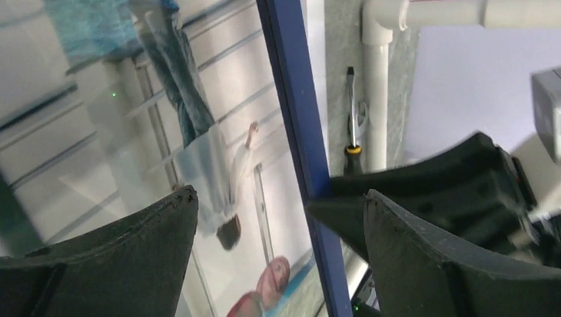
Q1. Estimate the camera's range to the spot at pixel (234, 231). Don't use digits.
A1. twenty-six centimetres

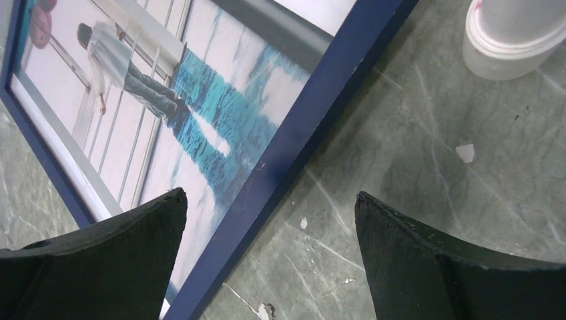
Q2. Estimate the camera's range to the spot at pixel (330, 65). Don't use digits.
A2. seventeen centimetres

